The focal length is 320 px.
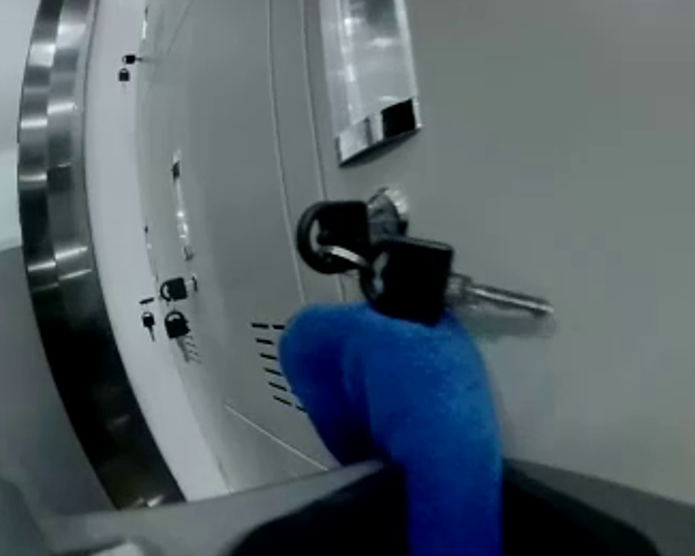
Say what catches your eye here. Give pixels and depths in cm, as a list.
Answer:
- blue cloth (398,385): 9.3 cm
- keys (392,270): 10.2 cm

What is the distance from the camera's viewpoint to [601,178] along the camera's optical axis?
5.8 cm

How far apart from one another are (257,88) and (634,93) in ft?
0.603

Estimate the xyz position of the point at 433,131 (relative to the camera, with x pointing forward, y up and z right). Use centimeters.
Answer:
(9.4, 4.6, 2.4)

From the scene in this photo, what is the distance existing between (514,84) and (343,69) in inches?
2.92

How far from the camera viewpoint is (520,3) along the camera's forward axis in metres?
0.064

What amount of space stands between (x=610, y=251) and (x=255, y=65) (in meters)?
0.203

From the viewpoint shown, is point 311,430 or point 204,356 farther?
point 204,356

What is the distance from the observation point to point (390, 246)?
102 millimetres

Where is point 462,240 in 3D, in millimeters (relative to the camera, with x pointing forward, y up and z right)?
(93, 12, 34)

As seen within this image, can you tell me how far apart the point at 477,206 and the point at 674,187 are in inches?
2.06

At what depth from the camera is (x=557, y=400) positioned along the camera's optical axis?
7.7cm

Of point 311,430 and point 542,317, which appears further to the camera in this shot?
point 311,430

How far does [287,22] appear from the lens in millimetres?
148

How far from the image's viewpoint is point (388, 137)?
0.108 metres

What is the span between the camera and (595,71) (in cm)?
5.4

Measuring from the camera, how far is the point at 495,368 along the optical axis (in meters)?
0.093

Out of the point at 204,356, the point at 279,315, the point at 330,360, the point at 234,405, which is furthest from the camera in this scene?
the point at 204,356
